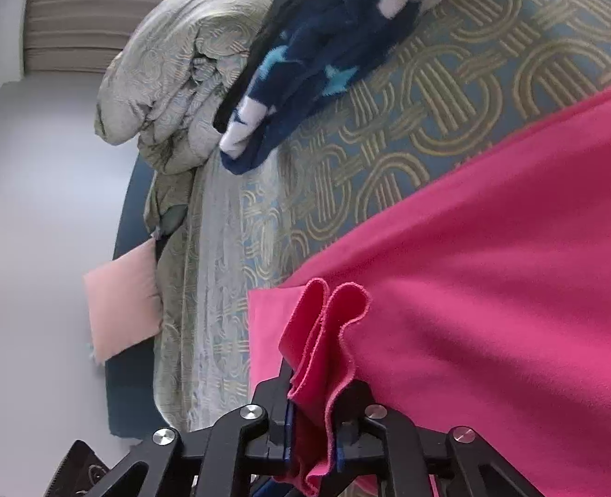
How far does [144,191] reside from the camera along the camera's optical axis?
3.927 feet

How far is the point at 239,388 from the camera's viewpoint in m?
0.347

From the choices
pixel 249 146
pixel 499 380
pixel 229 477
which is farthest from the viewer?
pixel 249 146

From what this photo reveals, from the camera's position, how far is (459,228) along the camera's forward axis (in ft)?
0.365

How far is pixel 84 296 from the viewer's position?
3.312 ft

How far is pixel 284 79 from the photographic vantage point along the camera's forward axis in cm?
21.3

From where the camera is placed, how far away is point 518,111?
0.315 feet

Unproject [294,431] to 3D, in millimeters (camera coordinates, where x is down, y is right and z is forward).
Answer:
(55, -4, 75)

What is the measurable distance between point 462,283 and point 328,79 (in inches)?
7.75

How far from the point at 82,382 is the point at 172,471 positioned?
1336mm

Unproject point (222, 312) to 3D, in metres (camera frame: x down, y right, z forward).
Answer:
(0.105, -0.139, 0.460)

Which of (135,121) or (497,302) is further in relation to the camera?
(135,121)

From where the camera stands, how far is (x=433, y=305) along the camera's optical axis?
0.372 ft

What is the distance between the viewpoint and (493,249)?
0.098m

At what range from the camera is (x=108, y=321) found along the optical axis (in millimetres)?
870

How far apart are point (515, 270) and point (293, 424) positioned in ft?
0.316

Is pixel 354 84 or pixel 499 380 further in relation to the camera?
pixel 354 84

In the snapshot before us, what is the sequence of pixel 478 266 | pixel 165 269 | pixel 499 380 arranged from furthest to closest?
pixel 165 269, pixel 478 266, pixel 499 380

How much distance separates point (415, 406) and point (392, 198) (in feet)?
0.381

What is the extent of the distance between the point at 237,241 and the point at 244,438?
384 mm

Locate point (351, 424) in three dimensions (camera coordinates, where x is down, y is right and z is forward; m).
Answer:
(0.051, 0.013, 0.073)

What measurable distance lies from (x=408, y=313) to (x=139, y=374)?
118.0cm

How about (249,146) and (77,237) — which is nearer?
(249,146)
